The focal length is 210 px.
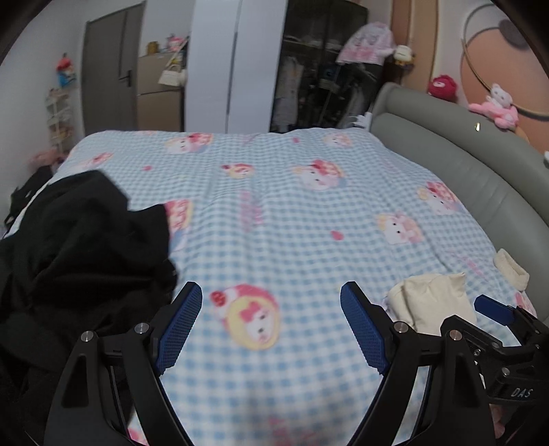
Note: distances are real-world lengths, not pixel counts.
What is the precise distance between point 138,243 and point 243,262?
21.1 centimetres

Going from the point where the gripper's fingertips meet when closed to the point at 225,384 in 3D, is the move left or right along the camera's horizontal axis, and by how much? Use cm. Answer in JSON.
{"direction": "left", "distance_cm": 6.3}

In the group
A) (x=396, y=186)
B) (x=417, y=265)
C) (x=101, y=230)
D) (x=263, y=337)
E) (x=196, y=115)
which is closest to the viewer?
(x=101, y=230)

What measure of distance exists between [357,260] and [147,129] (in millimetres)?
2097

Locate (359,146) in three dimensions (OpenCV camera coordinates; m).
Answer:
(0.434, -0.388, 0.899)

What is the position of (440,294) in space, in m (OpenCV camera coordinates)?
(0.331, 0.129, 0.294)

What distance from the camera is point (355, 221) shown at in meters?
0.579

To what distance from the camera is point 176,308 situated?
0.274 ft

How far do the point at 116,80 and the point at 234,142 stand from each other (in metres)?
2.131

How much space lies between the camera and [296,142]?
0.934 meters

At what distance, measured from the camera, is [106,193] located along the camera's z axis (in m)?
0.298

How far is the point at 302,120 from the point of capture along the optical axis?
183.0cm

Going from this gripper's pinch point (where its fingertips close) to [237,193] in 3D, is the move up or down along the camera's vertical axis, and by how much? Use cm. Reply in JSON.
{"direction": "up", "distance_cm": 13.6}

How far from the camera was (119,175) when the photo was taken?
658 mm

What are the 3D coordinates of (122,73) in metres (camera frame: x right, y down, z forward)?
(-1.665, -1.746, 1.474)

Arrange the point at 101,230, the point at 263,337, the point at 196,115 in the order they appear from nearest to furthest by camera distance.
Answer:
1. the point at 101,230
2. the point at 263,337
3. the point at 196,115

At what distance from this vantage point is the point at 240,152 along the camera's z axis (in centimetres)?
88.1

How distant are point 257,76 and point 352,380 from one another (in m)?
1.982

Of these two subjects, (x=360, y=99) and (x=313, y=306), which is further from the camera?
(x=360, y=99)

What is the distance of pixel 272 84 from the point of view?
154.2cm

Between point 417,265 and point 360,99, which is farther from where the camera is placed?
point 360,99

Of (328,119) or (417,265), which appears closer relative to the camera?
(417,265)

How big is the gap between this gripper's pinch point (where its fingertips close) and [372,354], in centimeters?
7.7

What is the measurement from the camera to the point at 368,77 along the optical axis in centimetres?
153.5

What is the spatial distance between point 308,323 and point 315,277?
112mm

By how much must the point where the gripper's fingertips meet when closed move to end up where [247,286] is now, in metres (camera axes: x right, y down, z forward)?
(-0.040, 0.077, 0.255)

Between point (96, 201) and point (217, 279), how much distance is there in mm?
266
